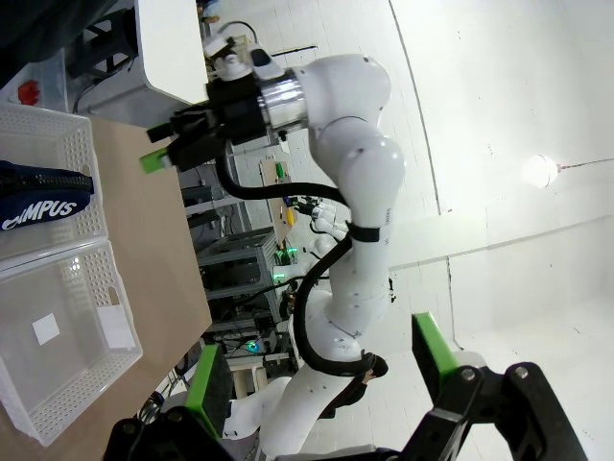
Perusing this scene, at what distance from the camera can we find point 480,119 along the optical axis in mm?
3408

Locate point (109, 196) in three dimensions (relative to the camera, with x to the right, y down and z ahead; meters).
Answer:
(-0.412, -0.082, 0.641)

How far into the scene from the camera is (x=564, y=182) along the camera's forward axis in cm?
332.5

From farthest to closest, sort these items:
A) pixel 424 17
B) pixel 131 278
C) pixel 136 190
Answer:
pixel 424 17, pixel 136 190, pixel 131 278

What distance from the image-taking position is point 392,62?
11.344 ft

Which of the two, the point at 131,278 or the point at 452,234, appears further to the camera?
the point at 452,234

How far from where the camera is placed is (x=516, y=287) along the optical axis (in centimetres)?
363.3

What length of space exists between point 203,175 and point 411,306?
107.14 inches

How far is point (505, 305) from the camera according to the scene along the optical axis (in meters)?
3.685

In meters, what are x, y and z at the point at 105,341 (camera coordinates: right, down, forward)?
(-0.369, 0.191, 0.539)

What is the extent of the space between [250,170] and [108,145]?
3.366m

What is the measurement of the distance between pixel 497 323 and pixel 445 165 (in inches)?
78.89

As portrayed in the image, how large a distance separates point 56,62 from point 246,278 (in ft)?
6.544

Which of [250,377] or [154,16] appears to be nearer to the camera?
[154,16]

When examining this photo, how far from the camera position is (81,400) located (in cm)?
38.2

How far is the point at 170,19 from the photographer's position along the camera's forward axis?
1008mm

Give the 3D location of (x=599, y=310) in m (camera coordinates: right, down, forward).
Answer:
(3.541, 0.907, 3.096)

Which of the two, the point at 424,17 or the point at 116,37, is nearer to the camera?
the point at 116,37

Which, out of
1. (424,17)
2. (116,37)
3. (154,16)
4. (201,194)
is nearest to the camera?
(154,16)

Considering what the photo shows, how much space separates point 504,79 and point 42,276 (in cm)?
429.8

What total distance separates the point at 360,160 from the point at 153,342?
1.973ft

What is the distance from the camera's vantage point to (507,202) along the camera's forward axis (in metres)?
3.514

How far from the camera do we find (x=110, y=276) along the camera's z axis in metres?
0.526
